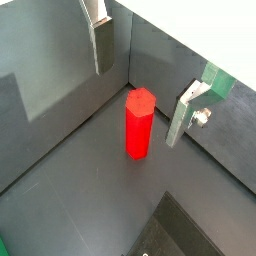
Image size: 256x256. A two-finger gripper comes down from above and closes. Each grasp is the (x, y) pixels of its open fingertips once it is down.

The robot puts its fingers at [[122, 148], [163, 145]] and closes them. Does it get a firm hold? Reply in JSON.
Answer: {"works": false, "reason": "misses"}

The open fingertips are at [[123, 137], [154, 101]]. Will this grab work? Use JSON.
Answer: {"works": true}

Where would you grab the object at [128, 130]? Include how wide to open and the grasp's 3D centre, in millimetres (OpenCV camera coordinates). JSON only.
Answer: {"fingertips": [[120, 115], [159, 121]], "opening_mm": 68, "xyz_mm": [25, -14, 273]}

